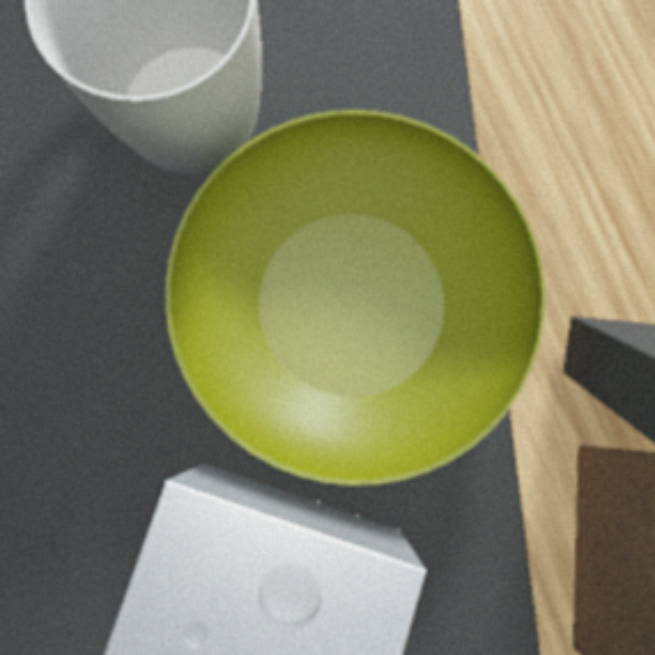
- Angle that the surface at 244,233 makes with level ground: 37°
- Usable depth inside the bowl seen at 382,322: 0.04 metres
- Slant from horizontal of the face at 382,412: 31°
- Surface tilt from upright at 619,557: 0°
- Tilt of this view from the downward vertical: 7°
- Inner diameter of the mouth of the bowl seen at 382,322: 0.16 metres
